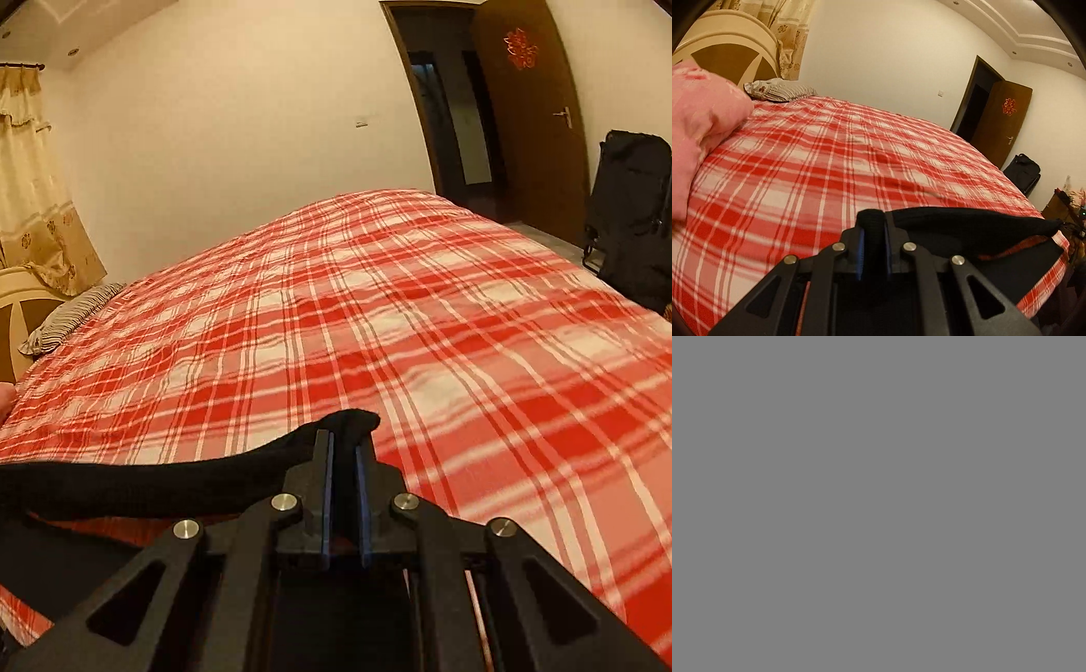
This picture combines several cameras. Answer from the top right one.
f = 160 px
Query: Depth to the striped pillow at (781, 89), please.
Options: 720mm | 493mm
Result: 720mm
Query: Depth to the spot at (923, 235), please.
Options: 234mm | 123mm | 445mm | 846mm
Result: 123mm
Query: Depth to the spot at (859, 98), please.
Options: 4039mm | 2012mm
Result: 2012mm
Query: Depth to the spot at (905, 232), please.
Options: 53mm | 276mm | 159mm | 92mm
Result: 92mm
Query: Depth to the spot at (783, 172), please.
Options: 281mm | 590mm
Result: 281mm
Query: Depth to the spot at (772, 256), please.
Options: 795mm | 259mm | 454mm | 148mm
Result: 148mm
